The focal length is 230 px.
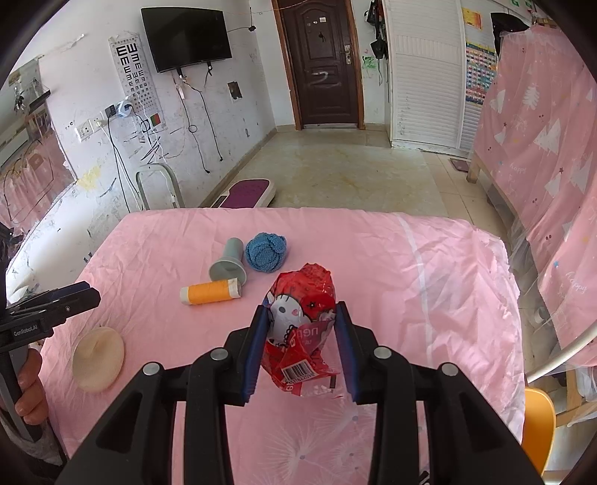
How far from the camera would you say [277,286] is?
0.12 m

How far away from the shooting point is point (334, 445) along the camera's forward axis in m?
0.10

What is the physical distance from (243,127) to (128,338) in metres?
2.32

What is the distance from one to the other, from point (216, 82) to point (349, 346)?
2144mm

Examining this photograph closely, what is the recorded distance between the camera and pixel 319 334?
109mm

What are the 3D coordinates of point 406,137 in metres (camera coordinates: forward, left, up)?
(1.965, -1.108, 1.206)

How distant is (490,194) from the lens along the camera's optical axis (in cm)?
125.6

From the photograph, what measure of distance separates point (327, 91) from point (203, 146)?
1766 millimetres

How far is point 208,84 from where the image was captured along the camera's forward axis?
4.457 ft

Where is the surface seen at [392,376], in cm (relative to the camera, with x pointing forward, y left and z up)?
(6.4, -3.1, -4.1)

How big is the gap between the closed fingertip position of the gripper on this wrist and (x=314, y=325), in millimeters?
21

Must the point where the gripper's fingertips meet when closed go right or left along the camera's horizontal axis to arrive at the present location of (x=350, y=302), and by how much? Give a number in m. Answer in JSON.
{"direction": "right", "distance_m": 0.038}

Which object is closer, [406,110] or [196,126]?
[196,126]

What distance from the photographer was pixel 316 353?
0.11 m

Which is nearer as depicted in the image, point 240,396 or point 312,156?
point 240,396

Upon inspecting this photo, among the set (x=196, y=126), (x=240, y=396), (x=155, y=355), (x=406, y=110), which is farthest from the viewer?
(x=406, y=110)

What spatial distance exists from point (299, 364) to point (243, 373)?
3.8cm

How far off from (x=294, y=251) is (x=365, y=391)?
0.527 ft

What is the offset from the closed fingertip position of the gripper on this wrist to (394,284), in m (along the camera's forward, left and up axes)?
(0.043, -0.075, 0.012)

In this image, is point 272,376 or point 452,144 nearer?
point 272,376

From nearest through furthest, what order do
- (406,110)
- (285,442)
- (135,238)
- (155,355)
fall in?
(285,442)
(155,355)
(135,238)
(406,110)

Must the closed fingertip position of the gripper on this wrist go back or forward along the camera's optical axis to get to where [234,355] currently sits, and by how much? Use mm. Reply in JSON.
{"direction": "back", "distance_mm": 49}

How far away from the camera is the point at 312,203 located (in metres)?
1.55

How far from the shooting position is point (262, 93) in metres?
2.25

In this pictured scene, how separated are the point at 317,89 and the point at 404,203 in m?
1.94

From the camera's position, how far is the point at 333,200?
5.089 ft

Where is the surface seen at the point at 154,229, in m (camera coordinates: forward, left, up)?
(0.287, 0.214, 0.036)
